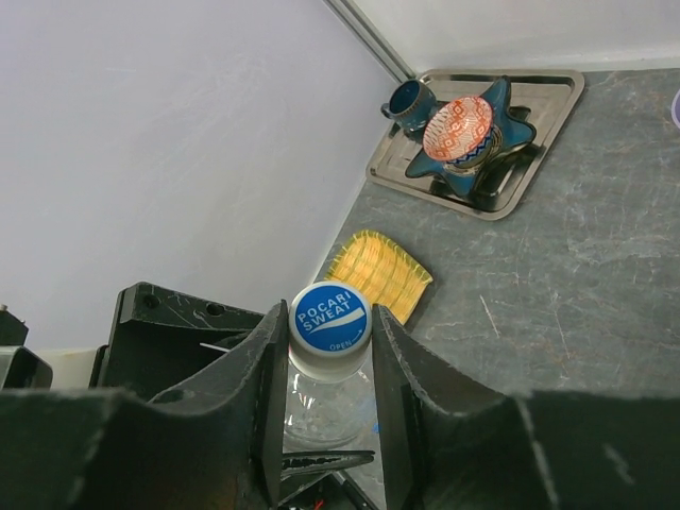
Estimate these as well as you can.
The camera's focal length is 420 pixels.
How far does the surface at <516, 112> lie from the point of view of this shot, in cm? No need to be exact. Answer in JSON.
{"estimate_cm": 66}
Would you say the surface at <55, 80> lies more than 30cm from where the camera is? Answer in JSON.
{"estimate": true}
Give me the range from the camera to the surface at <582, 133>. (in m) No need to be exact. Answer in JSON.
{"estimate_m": 0.58}
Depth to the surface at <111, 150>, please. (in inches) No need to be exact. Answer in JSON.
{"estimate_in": 25}
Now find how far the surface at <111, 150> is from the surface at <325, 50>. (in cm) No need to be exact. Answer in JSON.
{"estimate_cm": 43}
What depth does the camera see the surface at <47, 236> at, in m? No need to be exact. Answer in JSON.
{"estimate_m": 0.62}
